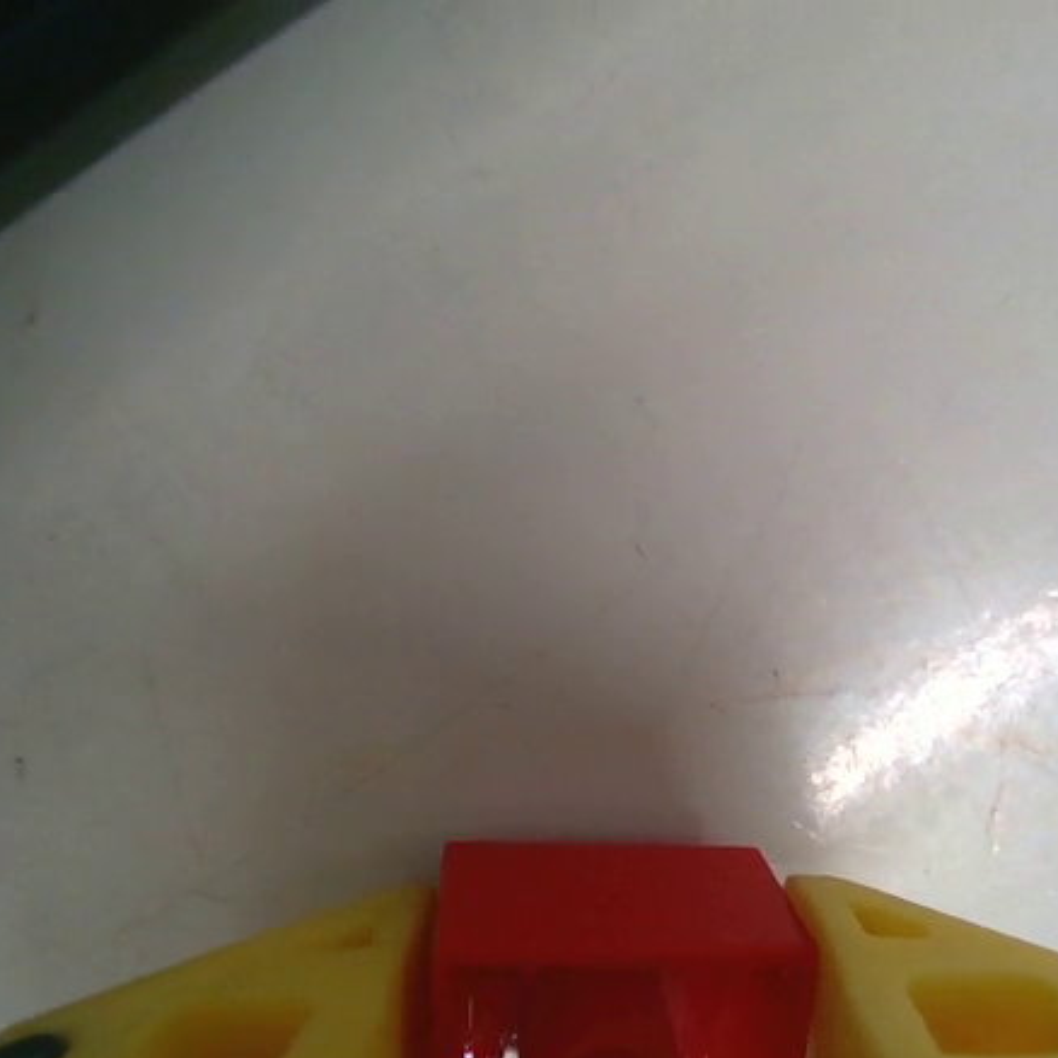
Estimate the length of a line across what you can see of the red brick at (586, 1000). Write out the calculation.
Actual size ≈ 3.1 cm
Edges: (431, 1000), (812, 1000)
Size in pixels = 812 − 431 = 381 px
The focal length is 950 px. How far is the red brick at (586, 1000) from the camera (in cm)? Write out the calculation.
Depth = focal length × actual size / size in pixels = 950 × 3.1 / 381 = 7.7 cm
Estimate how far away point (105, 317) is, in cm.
8.3
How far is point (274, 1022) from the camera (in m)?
0.07
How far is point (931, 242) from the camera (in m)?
0.09
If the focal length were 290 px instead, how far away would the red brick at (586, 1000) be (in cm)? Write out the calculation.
Depth = focal length × actual size / size in pixels = 290 × 3.1 / 381 = 2.4 cm
